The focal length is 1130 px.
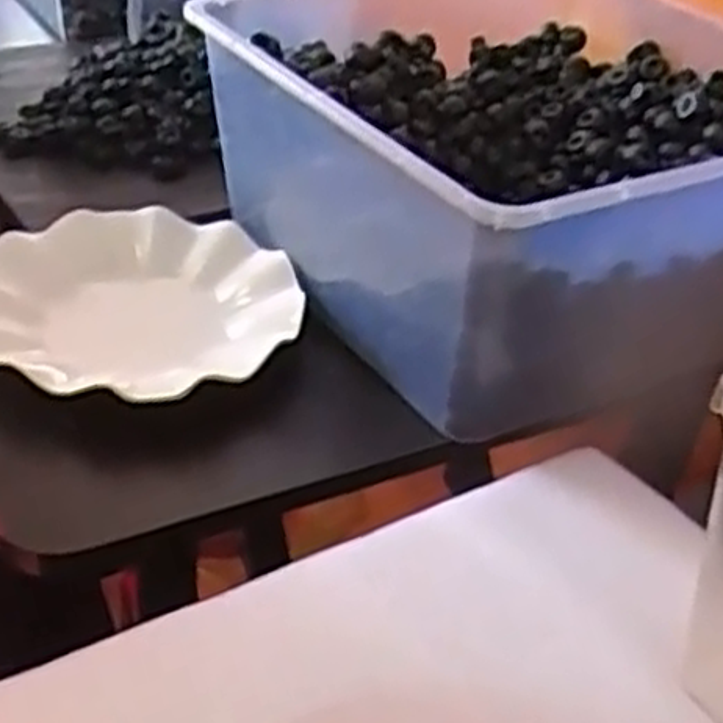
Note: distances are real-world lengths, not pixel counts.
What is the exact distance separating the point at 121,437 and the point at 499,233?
21.4 centimetres

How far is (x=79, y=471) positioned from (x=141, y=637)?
0.16 metres

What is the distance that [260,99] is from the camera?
65.5 cm

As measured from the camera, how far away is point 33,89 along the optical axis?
2.867ft

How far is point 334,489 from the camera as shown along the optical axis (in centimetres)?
55.7

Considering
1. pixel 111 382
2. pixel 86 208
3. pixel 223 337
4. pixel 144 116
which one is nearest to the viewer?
pixel 111 382

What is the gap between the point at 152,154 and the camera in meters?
0.79

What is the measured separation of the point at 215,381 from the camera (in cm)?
56.7

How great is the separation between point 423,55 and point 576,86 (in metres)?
0.10

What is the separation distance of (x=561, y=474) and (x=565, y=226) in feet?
0.40

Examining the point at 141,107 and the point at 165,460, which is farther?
the point at 141,107

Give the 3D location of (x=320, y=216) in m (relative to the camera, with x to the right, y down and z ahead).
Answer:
(-0.025, -0.085, 0.676)

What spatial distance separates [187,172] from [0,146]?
0.447 feet

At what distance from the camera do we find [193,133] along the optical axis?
2.627 feet

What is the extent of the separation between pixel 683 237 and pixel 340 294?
0.626 feet

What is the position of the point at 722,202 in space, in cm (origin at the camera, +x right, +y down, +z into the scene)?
(17.3, -7.6, 56.0)

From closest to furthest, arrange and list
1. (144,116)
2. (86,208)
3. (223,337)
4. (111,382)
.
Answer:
(111,382)
(223,337)
(86,208)
(144,116)

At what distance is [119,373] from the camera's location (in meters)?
0.58

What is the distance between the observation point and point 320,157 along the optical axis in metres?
0.63

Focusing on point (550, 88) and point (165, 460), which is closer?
point (165, 460)

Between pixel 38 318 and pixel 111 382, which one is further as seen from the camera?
pixel 38 318

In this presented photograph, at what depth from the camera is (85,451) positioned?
0.57m

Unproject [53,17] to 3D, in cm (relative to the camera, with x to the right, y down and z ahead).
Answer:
(-28.5, -31.7, 106.1)
